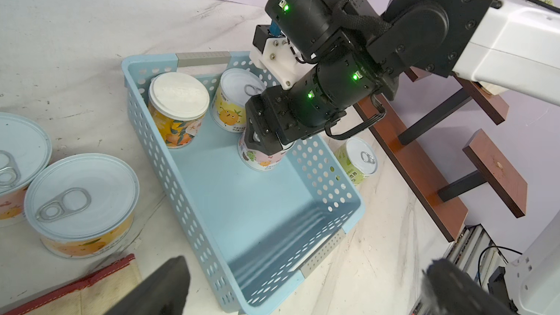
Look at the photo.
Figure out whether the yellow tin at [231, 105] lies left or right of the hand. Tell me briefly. Left for the yellow tin at [231, 105].
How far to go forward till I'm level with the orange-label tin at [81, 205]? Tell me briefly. Approximately 0.102 m.
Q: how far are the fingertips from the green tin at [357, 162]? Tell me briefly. Around 0.359 m, I'd say.
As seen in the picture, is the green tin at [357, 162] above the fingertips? Yes.
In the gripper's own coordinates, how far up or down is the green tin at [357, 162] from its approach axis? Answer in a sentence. For the arm to point straight at the green tin at [357, 162], its up/down shift in the gripper's own frame is 0.159 m down.
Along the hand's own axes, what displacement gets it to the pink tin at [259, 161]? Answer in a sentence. Measured from the fingertips in the end effector's frame, the pink tin at [259, 161] lies 0.076 m left, 0.114 m down and 0.247 m forward.
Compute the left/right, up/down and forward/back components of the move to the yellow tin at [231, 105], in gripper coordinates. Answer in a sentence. Using the gripper's own axes, the move from the fingertips to the yellow tin at [231, 105] is 0.116 m left, 0.045 m down and 0.278 m forward.
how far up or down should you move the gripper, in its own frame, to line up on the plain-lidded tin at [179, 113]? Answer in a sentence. The up/down offset of the plain-lidded tin at [179, 113] from the tool axis, in the gripper's frame, is 0.026 m down.
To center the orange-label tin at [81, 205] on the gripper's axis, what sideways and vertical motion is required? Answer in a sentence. It's 0.197 m left and 0.061 m down in the gripper's frame.
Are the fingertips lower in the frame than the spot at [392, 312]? No.
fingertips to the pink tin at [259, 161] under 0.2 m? No
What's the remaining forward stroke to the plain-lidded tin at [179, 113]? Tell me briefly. Roughly 0.206 m ahead of the tips.
